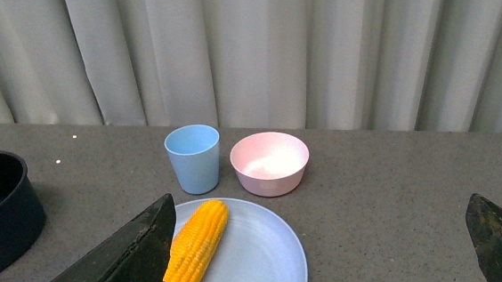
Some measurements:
Query: Would the gripper be moving toward the corn near (x=194, y=244) if it shifted to the right?
[A] No [B] Yes
Result: A
Query: Considering only up and down in the image, which one takes the gripper toward the corn near (x=194, y=244)?
[A] down [B] up
Result: A
